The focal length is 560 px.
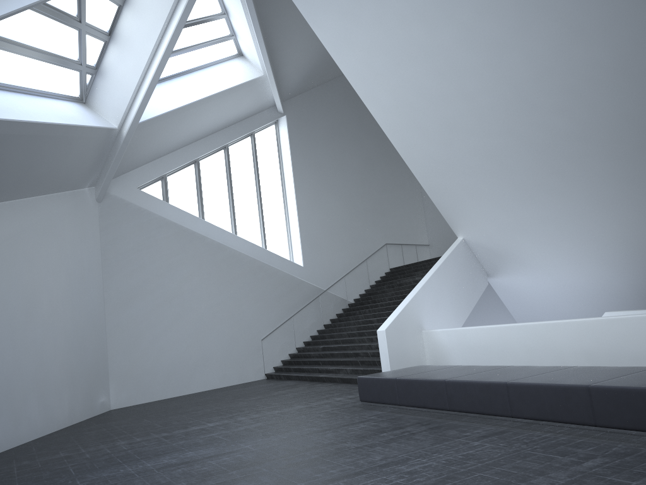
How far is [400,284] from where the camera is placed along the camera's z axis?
20.8 m

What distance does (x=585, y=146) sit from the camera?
1101 centimetres

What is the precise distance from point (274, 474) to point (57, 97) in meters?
10.2

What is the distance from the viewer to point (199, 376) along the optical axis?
16.7 m

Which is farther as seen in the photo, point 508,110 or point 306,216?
point 306,216

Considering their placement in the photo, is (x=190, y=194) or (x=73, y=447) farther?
(x=190, y=194)

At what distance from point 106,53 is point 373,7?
6374mm

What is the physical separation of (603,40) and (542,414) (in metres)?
5.90

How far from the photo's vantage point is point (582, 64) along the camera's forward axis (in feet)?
30.7

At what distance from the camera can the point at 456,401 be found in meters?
7.84

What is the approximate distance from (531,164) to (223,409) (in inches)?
341

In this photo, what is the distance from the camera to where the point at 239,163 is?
2011cm

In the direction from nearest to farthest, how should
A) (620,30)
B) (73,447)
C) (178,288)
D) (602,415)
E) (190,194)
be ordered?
(602,415)
(620,30)
(73,447)
(178,288)
(190,194)

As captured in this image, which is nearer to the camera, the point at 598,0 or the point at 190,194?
the point at 598,0

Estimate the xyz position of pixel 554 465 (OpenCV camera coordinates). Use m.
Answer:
(2.18, 2.10, 5.27)

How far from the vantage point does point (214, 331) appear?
1736 centimetres

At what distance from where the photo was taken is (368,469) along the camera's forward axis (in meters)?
5.92

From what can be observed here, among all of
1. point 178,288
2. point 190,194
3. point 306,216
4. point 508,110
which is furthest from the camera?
point 306,216

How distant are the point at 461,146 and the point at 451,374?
669 cm

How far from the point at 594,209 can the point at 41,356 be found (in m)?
12.4

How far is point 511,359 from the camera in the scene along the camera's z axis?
11781 millimetres

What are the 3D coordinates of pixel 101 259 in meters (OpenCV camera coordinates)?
(-6.01, 0.45, 15.19)

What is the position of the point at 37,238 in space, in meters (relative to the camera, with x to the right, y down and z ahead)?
(-6.13, -0.09, 12.02)
